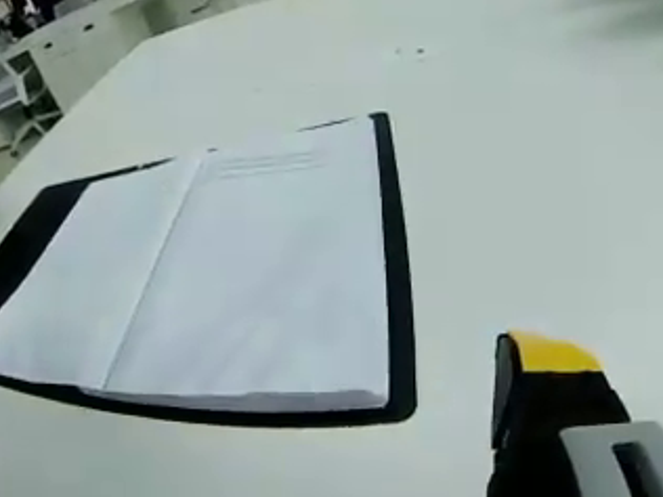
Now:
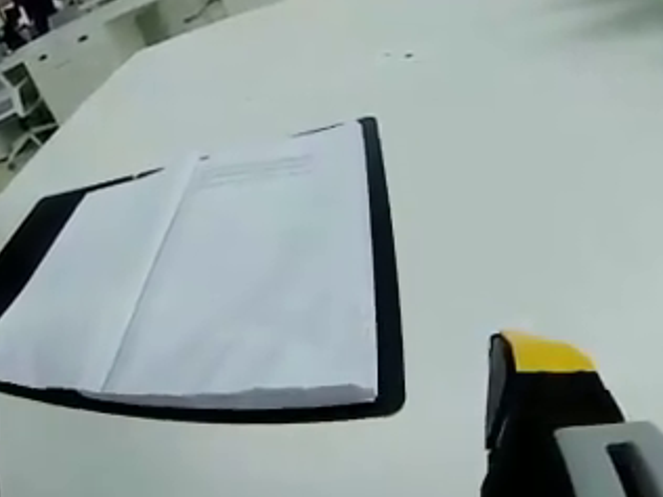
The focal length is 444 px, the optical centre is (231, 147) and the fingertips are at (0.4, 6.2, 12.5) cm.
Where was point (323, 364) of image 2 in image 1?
[333, 366]
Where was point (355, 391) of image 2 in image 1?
[366, 396]
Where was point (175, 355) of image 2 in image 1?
[180, 354]
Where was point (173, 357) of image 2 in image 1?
[177, 356]
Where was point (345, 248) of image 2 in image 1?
[356, 246]
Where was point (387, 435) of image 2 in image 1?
[397, 440]
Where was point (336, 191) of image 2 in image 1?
[347, 188]
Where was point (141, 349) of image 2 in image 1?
[144, 347]
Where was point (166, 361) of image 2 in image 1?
[171, 360]
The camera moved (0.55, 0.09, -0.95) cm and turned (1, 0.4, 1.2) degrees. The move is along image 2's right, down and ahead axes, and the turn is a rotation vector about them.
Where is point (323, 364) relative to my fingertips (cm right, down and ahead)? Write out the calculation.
Same point in image 1: (333, 366)
Lens distortion: too large to triangulate
Depth by eye ≈ 22.9 cm
Right of the camera ≈ 5.3 cm
Down from the camera ≈ 12.4 cm
Offset = (right, down, depth) − fingertips = (5.3, 12.4, 22.9) − (0.4, 6.2, 12.5) = (4.9, 6.2, 10.4) cm
Would closing now pinch that exact spot? no
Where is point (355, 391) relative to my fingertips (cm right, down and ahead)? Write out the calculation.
Same point in image 1: (366, 396)
Lens distortion: too large to triangulate
Depth by eye ≈ 20.9 cm
Right of the camera ≈ 6.7 cm
Down from the camera ≈ 13.3 cm
Offset = (right, down, depth) − fingertips = (6.7, 13.3, 20.9) − (0.4, 6.2, 12.5) = (6.3, 7.1, 8.4) cm
Would closing now pinch that exact spot? no
